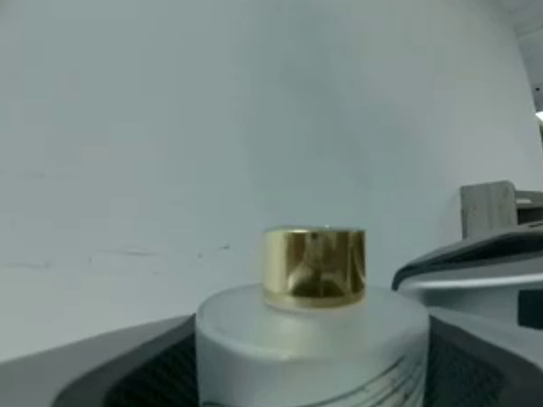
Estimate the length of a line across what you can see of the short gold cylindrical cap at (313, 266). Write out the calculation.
Real span ≈ 2.2 cm
Edges: (313, 227), (313, 308)
Apparent span = 308 - 227 = 81 px
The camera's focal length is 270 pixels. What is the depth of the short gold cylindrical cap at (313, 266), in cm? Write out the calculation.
Depth = focal length × real span / apparent span = 270 × 2.2 / 81 = 7.3 cm
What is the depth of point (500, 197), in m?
0.548
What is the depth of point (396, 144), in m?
0.512
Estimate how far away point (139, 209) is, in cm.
29.4
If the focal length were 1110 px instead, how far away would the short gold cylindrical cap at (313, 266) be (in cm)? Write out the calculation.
Depth = focal length × real span / apparent span = 1110 × 2.2 / 81 = 30.1 cm
